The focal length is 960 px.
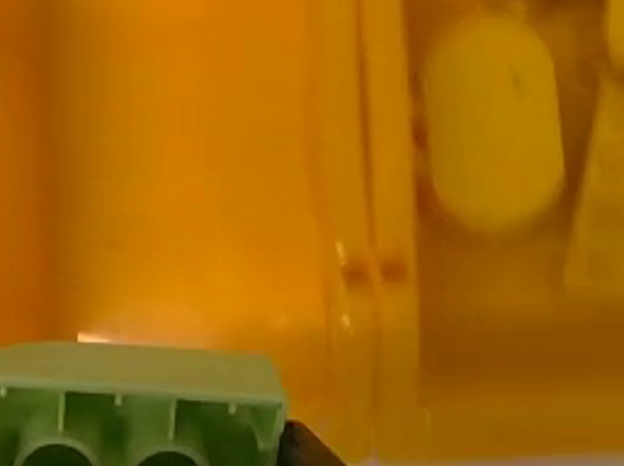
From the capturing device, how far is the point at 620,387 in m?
0.286

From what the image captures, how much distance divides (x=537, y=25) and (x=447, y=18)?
2.8 cm

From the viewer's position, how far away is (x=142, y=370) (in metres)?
0.135

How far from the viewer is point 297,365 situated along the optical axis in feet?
1.058

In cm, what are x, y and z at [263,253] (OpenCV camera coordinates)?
(-1.7, 0.7, 32.8)

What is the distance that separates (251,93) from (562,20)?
0.100 meters

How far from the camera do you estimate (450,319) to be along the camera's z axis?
12.77 inches

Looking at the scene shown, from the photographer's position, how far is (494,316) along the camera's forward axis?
324mm

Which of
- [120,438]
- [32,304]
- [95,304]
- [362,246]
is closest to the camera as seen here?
[120,438]

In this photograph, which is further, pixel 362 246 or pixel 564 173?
pixel 564 173

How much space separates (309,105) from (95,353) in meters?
0.204

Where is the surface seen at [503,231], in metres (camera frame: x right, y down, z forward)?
(0.056, 0.000, 0.299)

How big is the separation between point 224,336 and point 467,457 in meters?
0.089

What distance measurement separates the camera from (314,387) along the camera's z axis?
0.320 meters

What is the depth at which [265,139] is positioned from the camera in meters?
0.333

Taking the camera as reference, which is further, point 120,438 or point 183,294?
point 183,294

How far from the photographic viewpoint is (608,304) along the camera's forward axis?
31.8cm

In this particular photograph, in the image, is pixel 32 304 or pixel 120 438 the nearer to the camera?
pixel 120 438

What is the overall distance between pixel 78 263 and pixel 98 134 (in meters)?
0.046

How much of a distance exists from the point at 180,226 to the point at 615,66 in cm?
14.4

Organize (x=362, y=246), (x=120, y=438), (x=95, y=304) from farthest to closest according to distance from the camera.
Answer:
(x=95, y=304) > (x=362, y=246) > (x=120, y=438)

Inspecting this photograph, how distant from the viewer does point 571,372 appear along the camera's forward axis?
0.322 meters

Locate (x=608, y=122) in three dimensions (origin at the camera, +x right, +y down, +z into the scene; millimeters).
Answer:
(88, -33, 311)
